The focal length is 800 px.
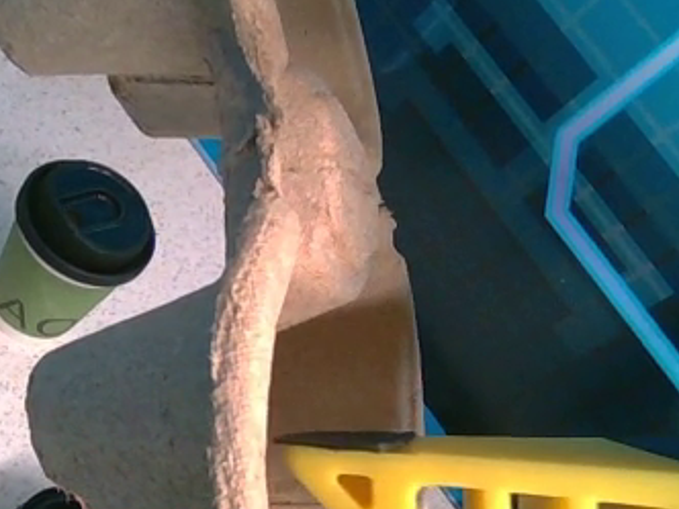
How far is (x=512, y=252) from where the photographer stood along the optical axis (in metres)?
0.694

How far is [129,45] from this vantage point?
118 millimetres

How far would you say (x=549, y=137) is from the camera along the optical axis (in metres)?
0.655

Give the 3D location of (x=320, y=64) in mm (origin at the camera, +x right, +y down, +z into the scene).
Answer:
(-4, -36, 156)

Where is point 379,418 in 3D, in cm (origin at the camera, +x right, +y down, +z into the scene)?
(0.7, 3.1, 14.9)

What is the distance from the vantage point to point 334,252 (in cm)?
11.4

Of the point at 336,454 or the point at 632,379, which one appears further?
the point at 632,379

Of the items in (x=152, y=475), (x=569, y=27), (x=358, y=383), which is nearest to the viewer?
(x=152, y=475)

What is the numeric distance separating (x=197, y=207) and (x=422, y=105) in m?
0.215

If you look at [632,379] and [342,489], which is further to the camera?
[632,379]

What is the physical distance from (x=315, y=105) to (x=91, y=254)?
37.7 cm

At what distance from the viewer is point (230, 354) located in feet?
0.261

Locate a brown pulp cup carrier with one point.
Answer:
(209, 360)

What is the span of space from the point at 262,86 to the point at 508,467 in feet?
0.188

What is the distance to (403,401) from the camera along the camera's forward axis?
14.8cm

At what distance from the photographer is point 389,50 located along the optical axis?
0.709 meters

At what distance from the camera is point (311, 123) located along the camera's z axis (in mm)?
106

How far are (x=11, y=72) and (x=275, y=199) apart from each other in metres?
0.651

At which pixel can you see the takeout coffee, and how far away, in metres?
(56,264), 0.452 metres
